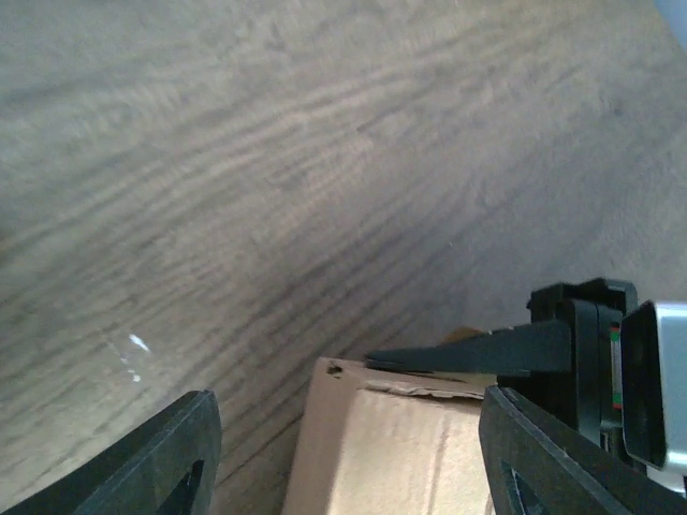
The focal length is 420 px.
Can you tell how far the spot at pixel 277,109 is from the camera, in millimetres? Answer: ~270 mm
Say whether the spot at pixel 250,31 sits closer to the lens than the spot at pixel 129,335 does. Reply YES or NO. Answer: NO
Is the spot at pixel 208,106 in excess of 200 mm from the lens? Reply YES or NO. Answer: YES
Is it more than 200 mm from the camera to the spot at pixel 397,267? Reply YES or NO. Answer: YES
Which one is more distant from the lens: the spot at pixel 56,184 or the spot at pixel 232,109? Answer: The spot at pixel 232,109
